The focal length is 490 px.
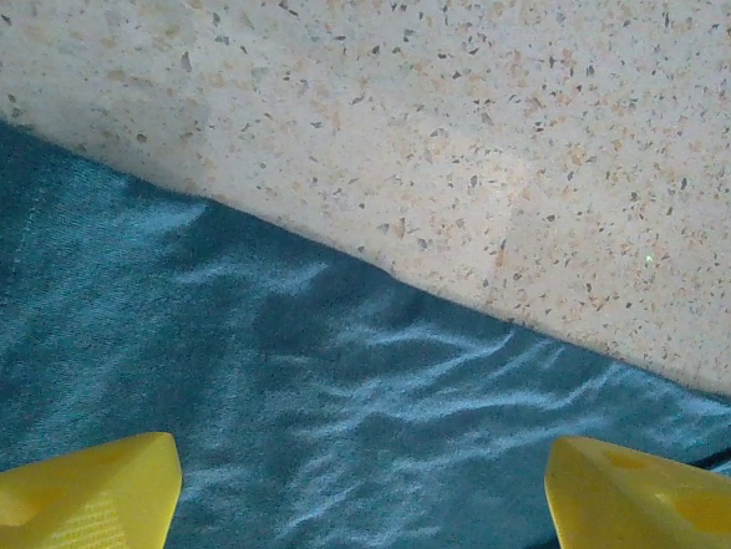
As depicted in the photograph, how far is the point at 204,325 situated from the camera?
132 millimetres

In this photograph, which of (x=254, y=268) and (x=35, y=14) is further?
(x=254, y=268)

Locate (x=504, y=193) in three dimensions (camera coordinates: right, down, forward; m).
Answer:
(0.046, -0.027, 0.161)

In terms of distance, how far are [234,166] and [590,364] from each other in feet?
0.513

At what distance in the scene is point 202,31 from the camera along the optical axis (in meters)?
0.115

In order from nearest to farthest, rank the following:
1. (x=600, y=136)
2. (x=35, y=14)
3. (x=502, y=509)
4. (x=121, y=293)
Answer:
(x=35, y=14), (x=121, y=293), (x=600, y=136), (x=502, y=509)

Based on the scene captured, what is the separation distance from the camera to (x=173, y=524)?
0.143 metres

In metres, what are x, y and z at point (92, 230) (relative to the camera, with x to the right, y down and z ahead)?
(-0.065, -0.010, 0.114)

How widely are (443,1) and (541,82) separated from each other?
4.2cm

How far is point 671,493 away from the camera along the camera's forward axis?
0.069 metres

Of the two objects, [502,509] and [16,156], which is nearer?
[16,156]

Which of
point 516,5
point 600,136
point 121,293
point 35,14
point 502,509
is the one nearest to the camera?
point 35,14

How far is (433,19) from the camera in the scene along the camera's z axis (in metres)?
0.137

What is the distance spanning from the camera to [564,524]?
8.6 centimetres

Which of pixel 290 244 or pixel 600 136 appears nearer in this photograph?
pixel 290 244

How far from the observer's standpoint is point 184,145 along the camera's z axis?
0.392 feet

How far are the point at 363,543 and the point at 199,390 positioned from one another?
0.291 ft

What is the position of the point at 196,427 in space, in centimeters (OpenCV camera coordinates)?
(-4.9, 4.5, 13.9)

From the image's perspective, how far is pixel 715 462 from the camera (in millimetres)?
245

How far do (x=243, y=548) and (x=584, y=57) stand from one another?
0.641 feet

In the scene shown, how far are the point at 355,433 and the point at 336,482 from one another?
0.019 metres

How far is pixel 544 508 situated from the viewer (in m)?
0.211

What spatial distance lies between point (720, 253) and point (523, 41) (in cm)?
13.9
